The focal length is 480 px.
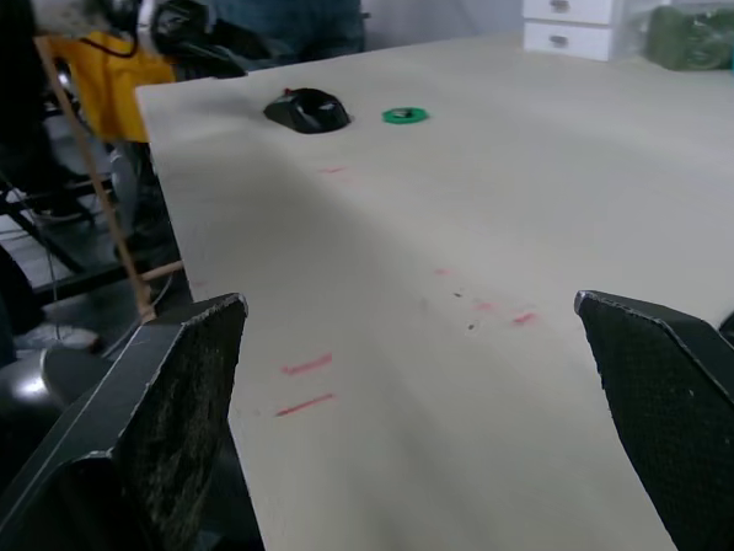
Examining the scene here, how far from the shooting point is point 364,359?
0.207 meters

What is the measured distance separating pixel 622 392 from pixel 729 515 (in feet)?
0.089

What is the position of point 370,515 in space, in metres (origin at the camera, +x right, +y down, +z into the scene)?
(0.001, 0.074, 0.149)

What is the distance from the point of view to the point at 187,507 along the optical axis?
6.9 cm

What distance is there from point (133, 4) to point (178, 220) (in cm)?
23.3

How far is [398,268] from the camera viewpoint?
264mm

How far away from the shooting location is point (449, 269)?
0.853 feet

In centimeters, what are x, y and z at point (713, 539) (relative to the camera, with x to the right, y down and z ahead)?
(4.6, 3.5, 6.4)

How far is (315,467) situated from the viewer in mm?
165

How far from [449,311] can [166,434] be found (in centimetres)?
17.9

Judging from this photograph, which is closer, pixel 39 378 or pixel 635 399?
pixel 635 399

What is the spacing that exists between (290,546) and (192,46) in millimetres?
453

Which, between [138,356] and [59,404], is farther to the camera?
[59,404]

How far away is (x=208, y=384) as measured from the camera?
0.081 m

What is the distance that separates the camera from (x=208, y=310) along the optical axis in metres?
0.084

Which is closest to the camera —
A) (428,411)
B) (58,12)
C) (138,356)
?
(138,356)

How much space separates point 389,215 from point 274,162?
0.148 meters

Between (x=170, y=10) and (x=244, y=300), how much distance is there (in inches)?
17.03

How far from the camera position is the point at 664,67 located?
25.07 inches

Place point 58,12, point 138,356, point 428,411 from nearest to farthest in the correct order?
point 138,356, point 428,411, point 58,12

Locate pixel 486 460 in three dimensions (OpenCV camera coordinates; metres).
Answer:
(0.040, 0.061, 0.160)

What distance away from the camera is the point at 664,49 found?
2.073 ft

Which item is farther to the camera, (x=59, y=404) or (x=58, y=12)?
(x=58, y=12)
